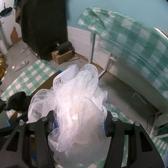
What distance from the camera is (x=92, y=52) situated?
431mm

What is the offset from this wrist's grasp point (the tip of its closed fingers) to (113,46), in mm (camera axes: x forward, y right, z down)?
(135, 118, -176)

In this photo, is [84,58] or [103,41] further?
[84,58]

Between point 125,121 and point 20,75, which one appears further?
point 20,75

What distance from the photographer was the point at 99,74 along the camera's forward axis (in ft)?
2.954

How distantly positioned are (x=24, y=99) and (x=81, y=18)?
36.3cm

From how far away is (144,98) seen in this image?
72.8 cm

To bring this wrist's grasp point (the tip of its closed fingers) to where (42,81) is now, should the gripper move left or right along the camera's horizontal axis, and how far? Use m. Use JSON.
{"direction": "left", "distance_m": 0.201}

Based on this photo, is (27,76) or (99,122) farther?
(27,76)

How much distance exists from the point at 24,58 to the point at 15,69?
0.260 m

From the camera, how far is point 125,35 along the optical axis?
0.689 feet

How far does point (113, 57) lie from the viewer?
71.9 centimetres

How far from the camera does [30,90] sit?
331 millimetres

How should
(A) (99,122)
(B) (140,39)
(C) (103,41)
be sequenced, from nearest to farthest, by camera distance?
(A) (99,122) < (B) (140,39) < (C) (103,41)

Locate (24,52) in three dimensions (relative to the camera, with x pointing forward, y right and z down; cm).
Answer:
(109.2, -110.7, -60.1)

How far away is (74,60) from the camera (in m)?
1.025

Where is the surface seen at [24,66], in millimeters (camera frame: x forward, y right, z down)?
(899, -847, -259)

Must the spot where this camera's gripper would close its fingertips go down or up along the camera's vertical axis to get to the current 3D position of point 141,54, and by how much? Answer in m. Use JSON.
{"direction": "up", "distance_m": 0.138}

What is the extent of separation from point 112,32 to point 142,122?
2.879 ft

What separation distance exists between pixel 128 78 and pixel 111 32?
2.156ft

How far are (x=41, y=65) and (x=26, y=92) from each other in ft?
0.620

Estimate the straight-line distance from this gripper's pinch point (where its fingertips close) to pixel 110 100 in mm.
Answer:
681

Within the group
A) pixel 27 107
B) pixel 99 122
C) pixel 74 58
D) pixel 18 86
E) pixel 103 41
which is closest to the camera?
pixel 99 122

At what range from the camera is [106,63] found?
32.51 inches

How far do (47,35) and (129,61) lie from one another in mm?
931

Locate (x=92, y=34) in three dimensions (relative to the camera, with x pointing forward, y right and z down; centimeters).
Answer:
(32.7, 4.4, -23.6)

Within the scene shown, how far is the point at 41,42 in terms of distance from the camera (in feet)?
2.534
